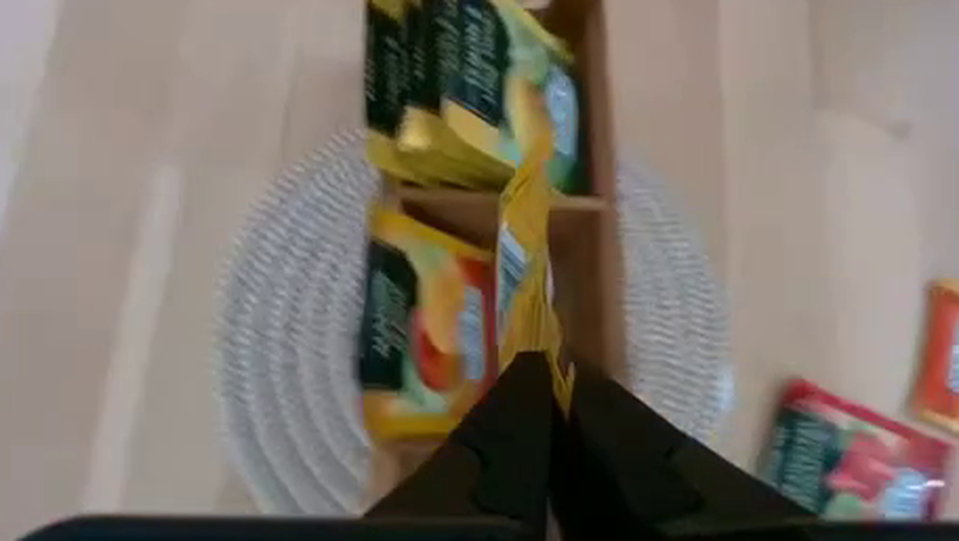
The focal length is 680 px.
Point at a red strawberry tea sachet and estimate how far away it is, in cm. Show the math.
Pixel: (852, 464)
Endpoints: (773, 430), (938, 504)
Size in the image = √((938 − 773)² + (504 − 430)²) = 181 px
Physical size ≈ 7.4 cm
Depth = focal length × physical size ÷ size in the image = 680 × 7.4 ÷ 181 = 27.8 cm
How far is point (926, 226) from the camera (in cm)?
30.7
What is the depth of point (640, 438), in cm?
7.3
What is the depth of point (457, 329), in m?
0.220
